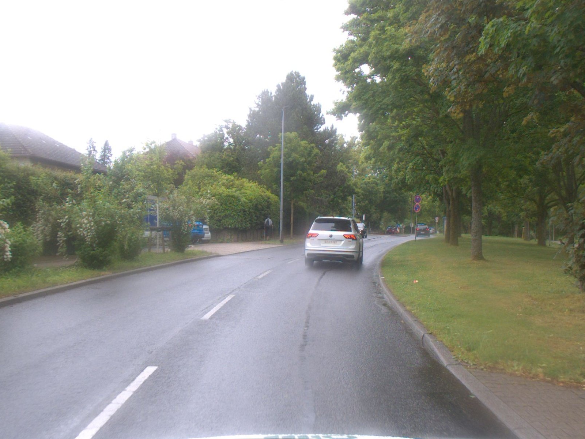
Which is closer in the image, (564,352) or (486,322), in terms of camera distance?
(564,352)

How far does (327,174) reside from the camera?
50116mm

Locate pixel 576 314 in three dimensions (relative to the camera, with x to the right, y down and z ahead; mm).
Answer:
(4238, 1356, 8918)

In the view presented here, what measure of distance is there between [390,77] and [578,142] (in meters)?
6.80

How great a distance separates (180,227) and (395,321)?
1493cm

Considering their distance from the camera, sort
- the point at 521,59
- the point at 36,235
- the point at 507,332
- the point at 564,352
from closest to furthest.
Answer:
the point at 564,352 < the point at 507,332 < the point at 521,59 < the point at 36,235

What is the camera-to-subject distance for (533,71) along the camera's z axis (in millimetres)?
8945

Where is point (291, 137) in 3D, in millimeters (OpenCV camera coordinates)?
(-98, -5507, 41788)

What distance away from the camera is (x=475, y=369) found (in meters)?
6.27

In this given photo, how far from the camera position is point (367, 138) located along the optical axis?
2583cm

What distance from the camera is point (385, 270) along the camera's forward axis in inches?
680

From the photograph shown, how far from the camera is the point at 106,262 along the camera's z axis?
52.6ft

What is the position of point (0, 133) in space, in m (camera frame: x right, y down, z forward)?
(-21.79, -6.12, 43.55)

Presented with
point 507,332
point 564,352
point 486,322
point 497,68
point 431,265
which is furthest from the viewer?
point 431,265

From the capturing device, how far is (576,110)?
10.9m

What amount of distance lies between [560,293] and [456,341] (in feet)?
13.6

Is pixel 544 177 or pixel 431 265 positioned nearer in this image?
pixel 431 265

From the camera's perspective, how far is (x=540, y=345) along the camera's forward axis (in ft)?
22.8

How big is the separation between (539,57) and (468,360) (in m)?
4.73

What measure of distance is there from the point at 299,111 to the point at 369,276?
3526 centimetres

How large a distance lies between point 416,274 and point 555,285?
3.73 metres

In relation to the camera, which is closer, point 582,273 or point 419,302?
point 582,273

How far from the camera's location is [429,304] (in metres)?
10.3
